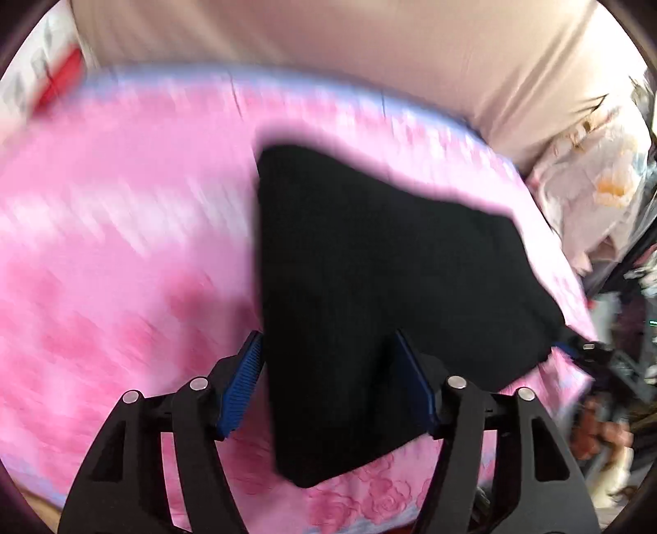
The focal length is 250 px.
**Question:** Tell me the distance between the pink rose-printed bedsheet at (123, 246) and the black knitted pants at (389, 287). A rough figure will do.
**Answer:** 198 millimeters.

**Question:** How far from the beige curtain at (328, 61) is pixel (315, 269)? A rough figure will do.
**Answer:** 440 millimeters.

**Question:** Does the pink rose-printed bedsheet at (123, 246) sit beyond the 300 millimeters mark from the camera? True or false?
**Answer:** False.

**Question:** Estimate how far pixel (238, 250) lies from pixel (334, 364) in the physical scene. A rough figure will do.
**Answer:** 107 millimeters.

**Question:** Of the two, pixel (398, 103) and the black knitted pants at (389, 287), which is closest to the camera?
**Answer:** The black knitted pants at (389, 287).

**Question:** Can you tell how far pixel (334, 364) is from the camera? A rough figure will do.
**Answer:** 124 millimeters.

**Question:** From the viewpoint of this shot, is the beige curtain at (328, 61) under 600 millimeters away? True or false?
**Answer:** True.

